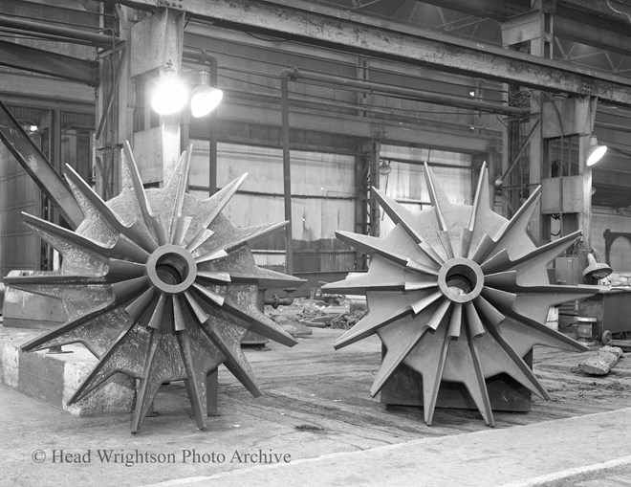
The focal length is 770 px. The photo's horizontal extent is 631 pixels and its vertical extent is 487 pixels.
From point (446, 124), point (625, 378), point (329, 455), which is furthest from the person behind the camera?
point (446, 124)

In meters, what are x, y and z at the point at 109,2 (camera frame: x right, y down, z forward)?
(-2.42, -2.83, 9.02)

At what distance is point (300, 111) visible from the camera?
2311cm

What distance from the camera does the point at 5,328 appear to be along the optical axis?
10.4m

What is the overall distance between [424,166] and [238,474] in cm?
357

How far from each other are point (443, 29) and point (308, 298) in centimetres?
1033

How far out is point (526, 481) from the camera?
414 cm

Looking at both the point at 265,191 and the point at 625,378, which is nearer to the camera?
the point at 625,378

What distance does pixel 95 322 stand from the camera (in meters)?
5.35

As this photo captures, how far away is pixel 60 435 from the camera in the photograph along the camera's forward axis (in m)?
5.31

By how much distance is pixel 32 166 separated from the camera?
9.48 m

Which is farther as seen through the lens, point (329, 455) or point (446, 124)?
point (446, 124)

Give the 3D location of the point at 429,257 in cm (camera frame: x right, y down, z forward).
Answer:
(89, 11, 599)

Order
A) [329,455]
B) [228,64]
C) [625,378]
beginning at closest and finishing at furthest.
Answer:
[329,455] < [625,378] < [228,64]

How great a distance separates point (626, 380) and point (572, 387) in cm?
99

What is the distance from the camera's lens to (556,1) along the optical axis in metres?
15.0

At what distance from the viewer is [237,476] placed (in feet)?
13.4

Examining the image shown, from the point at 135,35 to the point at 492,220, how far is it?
560 cm

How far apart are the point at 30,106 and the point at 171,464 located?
16.2 meters

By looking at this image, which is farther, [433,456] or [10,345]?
[10,345]

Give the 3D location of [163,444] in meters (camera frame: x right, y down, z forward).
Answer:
(-1.00, 1.32, 5.05)

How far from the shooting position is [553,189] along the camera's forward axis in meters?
14.3

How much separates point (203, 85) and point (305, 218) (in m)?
13.8
